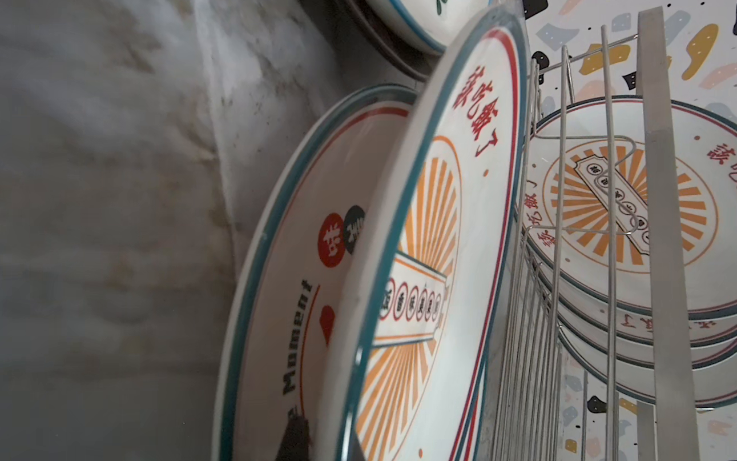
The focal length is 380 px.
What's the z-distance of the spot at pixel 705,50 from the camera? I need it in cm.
51.8 centimeters.
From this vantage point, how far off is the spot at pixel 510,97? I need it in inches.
About 6.7 inches.
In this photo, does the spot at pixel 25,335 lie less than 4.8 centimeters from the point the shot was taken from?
No.
